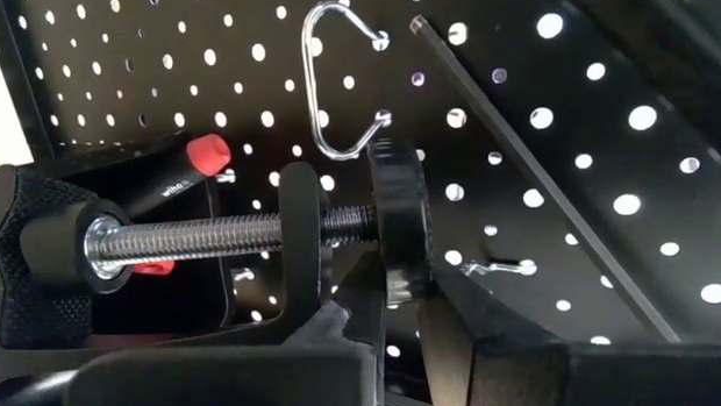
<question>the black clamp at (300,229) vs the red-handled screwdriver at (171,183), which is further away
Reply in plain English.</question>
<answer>Of the black clamp at (300,229) and the red-handled screwdriver at (171,183), the camera is farther from the red-handled screwdriver.</answer>
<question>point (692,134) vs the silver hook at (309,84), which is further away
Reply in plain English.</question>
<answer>Of point (692,134) and the silver hook at (309,84), the camera is farther from the silver hook at (309,84).</answer>
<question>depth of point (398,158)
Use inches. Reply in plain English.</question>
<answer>Looking through the camera, point (398,158) is about 3.6 in away.</answer>
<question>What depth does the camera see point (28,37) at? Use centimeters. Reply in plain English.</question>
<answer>In this image, the depth of point (28,37) is roughly 20.3 cm.</answer>
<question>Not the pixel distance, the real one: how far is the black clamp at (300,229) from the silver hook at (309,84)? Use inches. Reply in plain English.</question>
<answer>Straight-line distance, the black clamp at (300,229) to the silver hook at (309,84): 2.8 in.</answer>
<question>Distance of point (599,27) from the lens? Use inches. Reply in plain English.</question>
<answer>Point (599,27) is at a depth of 4.0 in.</answer>
